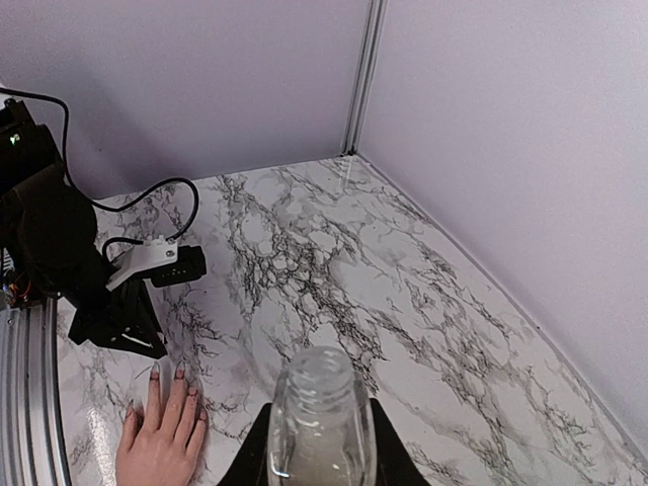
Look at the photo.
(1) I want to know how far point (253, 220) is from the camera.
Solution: 63.3 centimeters
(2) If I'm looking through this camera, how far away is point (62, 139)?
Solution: 54.5 centimeters
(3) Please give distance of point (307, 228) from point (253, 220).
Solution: 10.0 centimeters
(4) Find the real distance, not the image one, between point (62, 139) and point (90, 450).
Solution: 56.3 centimeters
